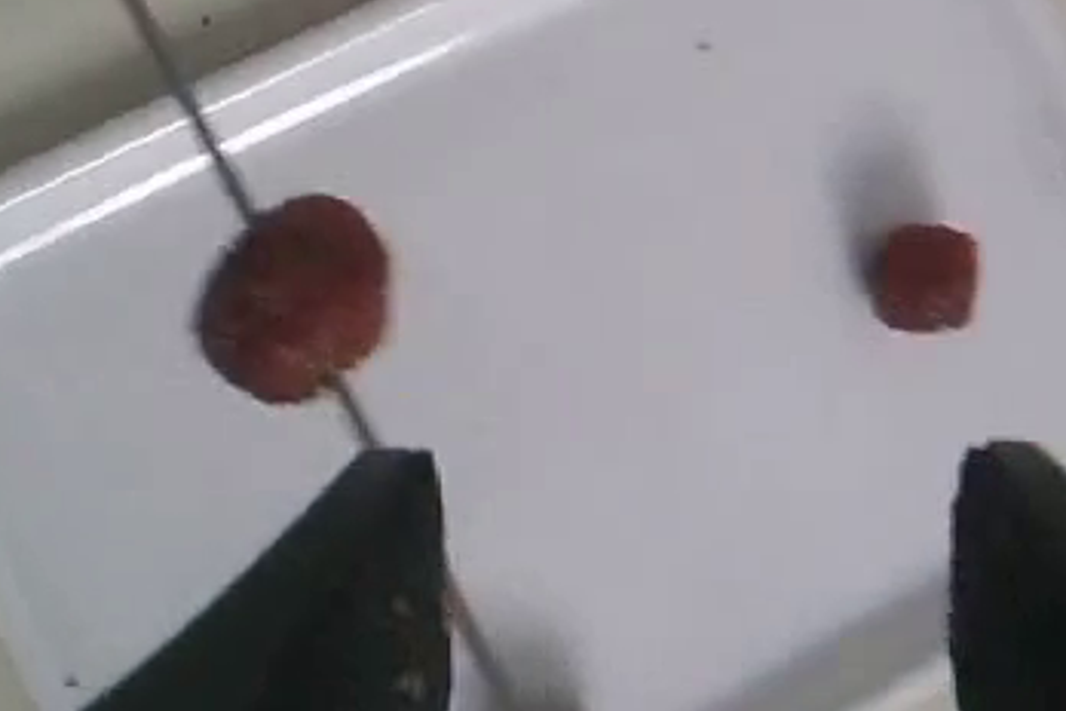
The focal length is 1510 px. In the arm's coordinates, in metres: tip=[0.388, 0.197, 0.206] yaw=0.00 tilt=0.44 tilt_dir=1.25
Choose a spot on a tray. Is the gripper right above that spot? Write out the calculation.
Tray: at (693, 75)
Where the gripper would land: (528, 336)
Gap right in the image ≈ 0.037 m
Gap up in the image ≈ 0.060 m
Image right, in the arm's axes = (cos(yaw), sin(yaw)) = (cos(0.00), sin(0.00)) = (1.000, 0.000)
Image up, in the arm's axes = (-sin(yaw), cos(yaw)) = (0.000, 1.000)
Move = gap right * image right + gap up * image up = 0.037 * (1.000, 0.000) + 0.060 * (0.000, 1.000) = (0.037, 0.060) m
Goal = tip + move = (0.388, 0.197) + (0.037, 0.060) = (0.425, 0.257) m
Distance to move = sqrt(0.037^2 + 0.060^2) = 0.070 m
Lined up (within 0.02 m)? 0.070 >= 0.02, so no
